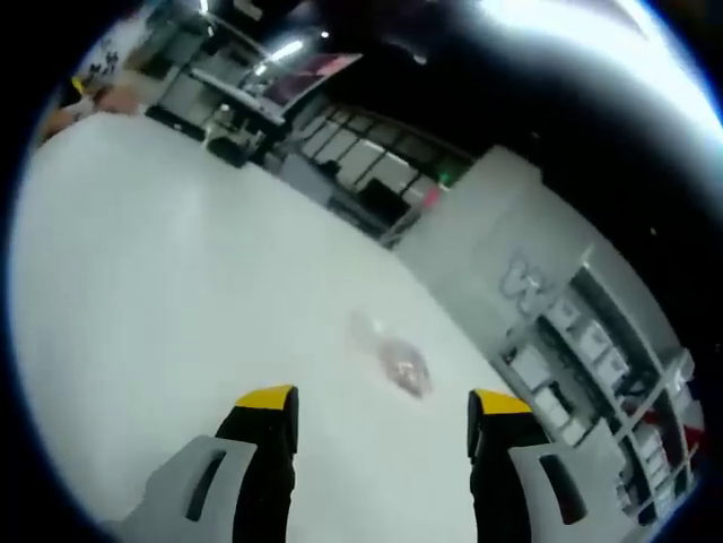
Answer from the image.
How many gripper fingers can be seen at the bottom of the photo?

There are two gripper fingers.

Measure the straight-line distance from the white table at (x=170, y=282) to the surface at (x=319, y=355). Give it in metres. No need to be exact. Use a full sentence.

The 3D distance between the white table at (x=170, y=282) and the surface at (x=319, y=355) comes to 0.14 m.

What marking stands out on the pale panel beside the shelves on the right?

It has a large letter that looks like a W.

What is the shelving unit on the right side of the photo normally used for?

Storing things

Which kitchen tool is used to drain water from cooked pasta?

A colander

